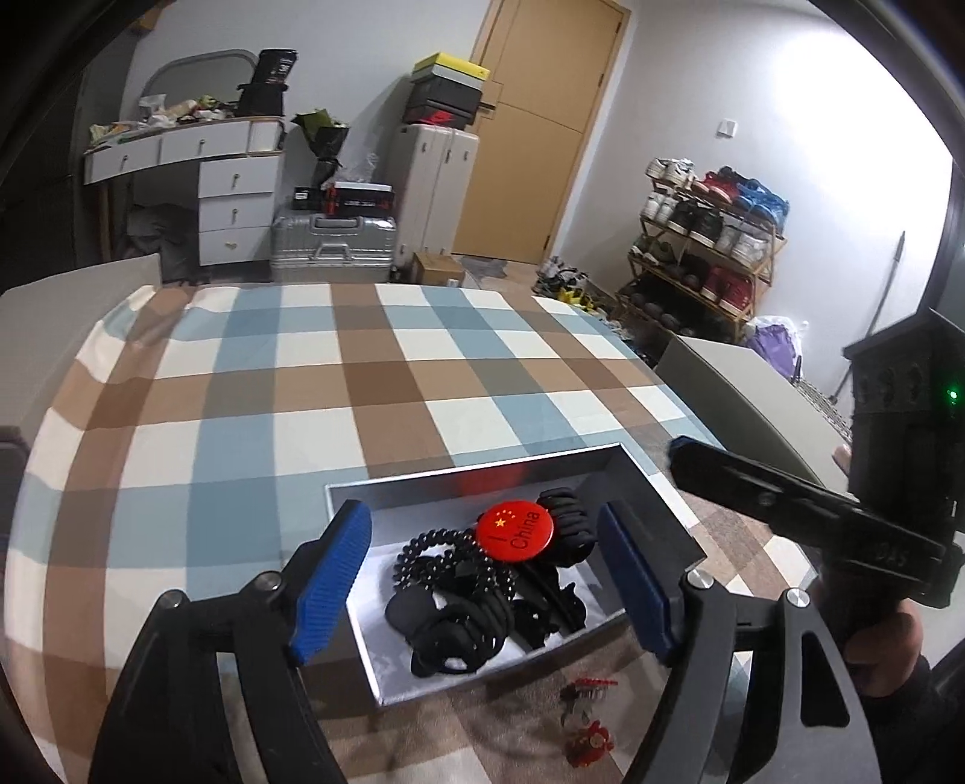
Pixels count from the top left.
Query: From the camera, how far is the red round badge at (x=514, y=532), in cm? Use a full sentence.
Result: The red round badge at (x=514, y=532) lies at roughly 19.2 centimeters from the camera.
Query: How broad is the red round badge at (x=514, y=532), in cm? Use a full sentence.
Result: From the image, the width of the red round badge at (x=514, y=532) is estimated at 4.2 centimeters.
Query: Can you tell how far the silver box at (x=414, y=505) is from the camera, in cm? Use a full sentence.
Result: The silver box at (x=414, y=505) lies at roughly 18.3 centimeters from the camera.
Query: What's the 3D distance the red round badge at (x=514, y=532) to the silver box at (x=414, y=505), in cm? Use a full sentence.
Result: The direct distance between the red round badge at (x=514, y=532) and the silver box at (x=414, y=505) works out to 5.5 centimeters.
